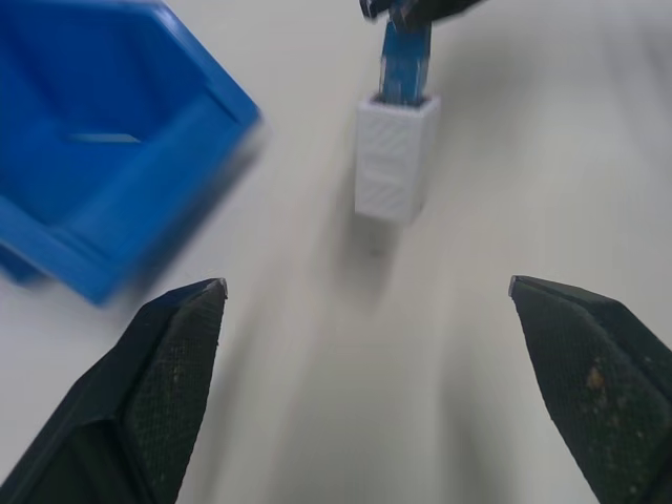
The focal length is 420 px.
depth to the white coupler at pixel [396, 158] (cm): 12.2
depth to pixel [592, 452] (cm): 7.0
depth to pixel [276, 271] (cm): 17.4
